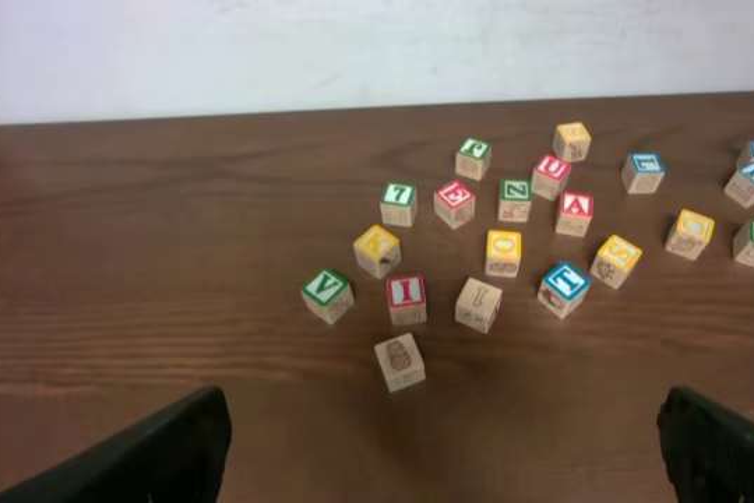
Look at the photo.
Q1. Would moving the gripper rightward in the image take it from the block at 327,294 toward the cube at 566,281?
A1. yes

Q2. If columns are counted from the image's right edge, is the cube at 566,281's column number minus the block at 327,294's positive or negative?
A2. negative

